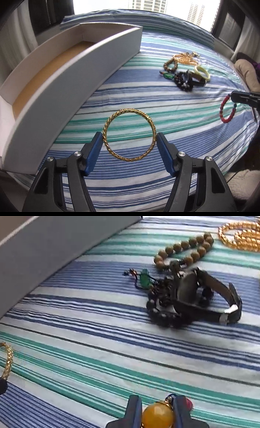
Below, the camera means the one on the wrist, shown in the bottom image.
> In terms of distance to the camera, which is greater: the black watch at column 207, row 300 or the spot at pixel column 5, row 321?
spot at pixel column 5, row 321
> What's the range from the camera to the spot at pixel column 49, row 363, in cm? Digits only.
25.3
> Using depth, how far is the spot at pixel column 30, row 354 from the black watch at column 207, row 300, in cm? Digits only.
22.2
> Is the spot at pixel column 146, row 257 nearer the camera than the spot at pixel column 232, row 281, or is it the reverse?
spot at pixel column 232, row 281
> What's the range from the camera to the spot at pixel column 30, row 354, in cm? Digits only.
26.9
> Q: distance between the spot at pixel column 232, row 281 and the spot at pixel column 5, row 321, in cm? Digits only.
33.0
